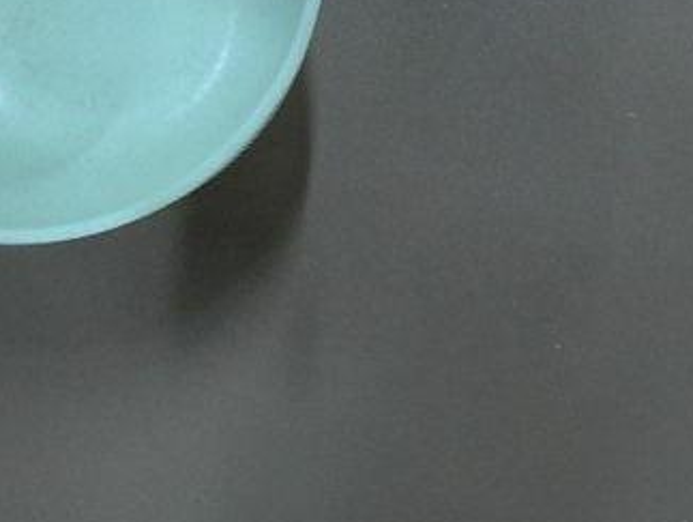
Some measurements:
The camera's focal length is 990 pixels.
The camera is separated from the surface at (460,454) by 27.0cm.
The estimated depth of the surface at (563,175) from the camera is 27.0cm.
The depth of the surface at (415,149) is 27.5cm.
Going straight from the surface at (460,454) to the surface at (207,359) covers 7.3cm.
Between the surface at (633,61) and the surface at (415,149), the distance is 6.6cm.
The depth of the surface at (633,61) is 26.9cm.
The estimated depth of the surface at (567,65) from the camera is 27.1cm.
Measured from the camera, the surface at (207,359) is 27.8cm away.
